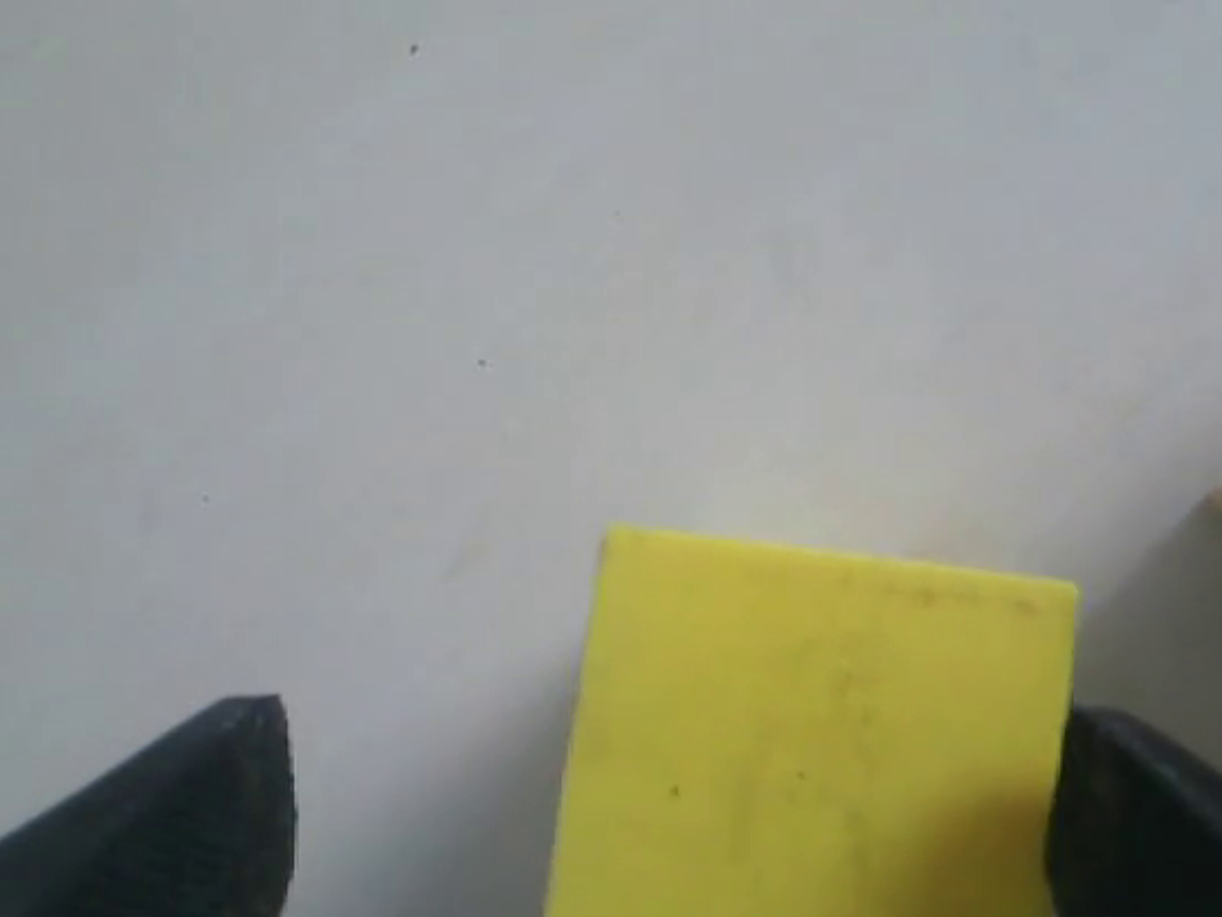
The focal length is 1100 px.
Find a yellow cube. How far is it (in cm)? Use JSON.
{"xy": [809, 776], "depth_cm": 13.2}
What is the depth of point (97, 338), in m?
0.238
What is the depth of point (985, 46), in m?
0.203
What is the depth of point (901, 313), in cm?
19.9
